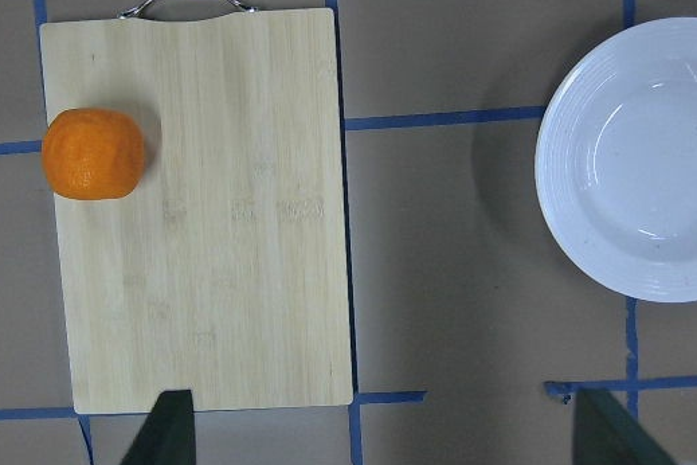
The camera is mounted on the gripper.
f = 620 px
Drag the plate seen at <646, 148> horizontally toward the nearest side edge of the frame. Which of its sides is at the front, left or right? Right
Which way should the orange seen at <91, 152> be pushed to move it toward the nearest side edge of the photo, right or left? Left
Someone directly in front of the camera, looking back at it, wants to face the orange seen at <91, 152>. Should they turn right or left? Right
